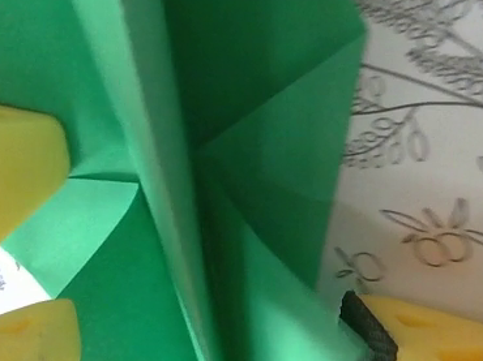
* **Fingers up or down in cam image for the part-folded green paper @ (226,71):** up
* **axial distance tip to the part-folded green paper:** 2.7 centimetres
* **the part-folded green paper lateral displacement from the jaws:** 0.3 centimetres to the right
